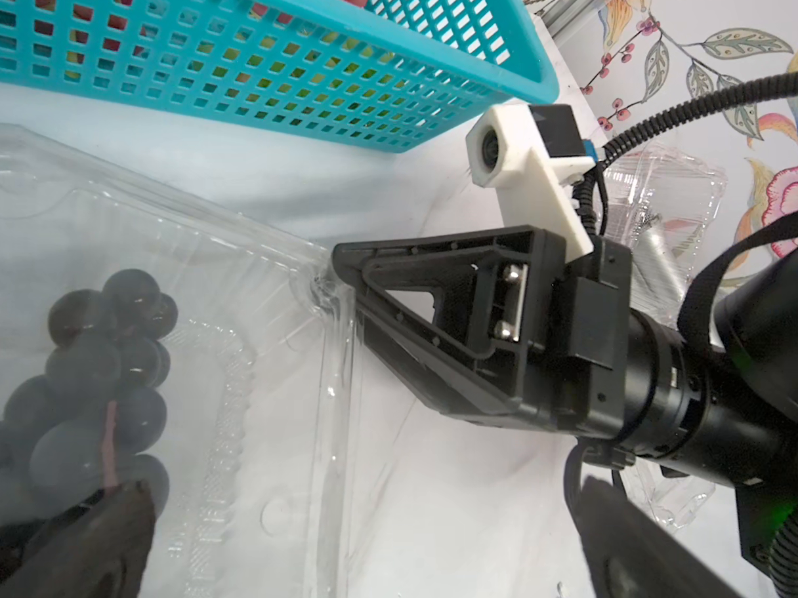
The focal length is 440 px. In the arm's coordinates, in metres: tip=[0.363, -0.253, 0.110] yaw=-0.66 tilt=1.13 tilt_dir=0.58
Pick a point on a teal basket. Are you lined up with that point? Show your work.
Teal basket: pixel (103, 1)
Going straight down, the gripper lands at: (217, 528)
Offset right in the picture ≈ -0.086 m
Offset up in the picture ≈ 0.138 m
Picture right, in the arm's axes = (cos(yaw), sin(yaw)) = (cos(-0.66), sin(-0.66)) = (0.790, -0.613)
Picture up, in the arm's axes = (-sin(yaw), cos(yaw)) = (0.613, 0.790)
Move = offset right × picture right + offset up × picture up = -0.086 × (0.790, -0.613) + 0.138 × (0.613, 0.790) = (0.017, 0.162) m
New position = tip + move = (0.363, -0.253) + (0.017, 0.162) = (0.380, -0.091) m
Length of the move = √(0.017² + 0.162²) = 0.163 m
Lined up (within 0.02 m)? 0.163 ≥ 0.02, so no
